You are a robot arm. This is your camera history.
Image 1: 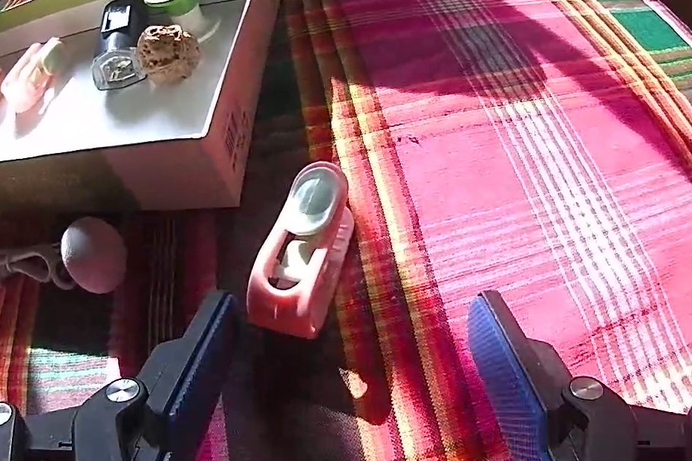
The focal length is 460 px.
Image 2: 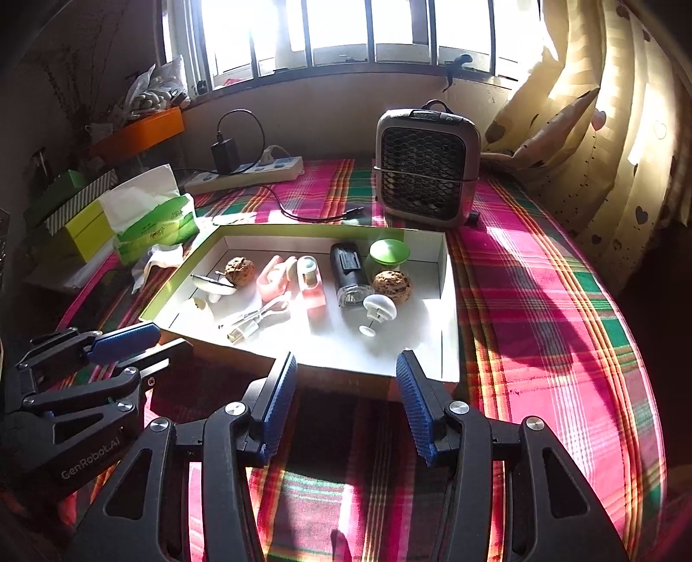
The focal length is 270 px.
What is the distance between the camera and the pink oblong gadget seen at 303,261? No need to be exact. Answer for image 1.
12 centimetres
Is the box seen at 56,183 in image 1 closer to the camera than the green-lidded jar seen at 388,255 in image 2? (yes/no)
Yes
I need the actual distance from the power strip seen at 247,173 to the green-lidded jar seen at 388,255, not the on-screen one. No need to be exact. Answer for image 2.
37 centimetres
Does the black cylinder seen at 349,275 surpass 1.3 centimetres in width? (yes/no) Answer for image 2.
Yes
